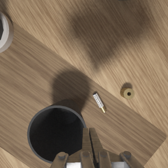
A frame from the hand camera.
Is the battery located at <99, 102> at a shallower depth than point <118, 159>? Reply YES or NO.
NO

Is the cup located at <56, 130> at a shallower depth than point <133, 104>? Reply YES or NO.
YES

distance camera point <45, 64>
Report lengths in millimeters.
260

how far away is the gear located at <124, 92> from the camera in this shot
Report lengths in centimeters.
24.5

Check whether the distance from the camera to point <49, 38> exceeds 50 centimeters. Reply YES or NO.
NO

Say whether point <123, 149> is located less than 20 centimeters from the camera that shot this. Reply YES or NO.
NO

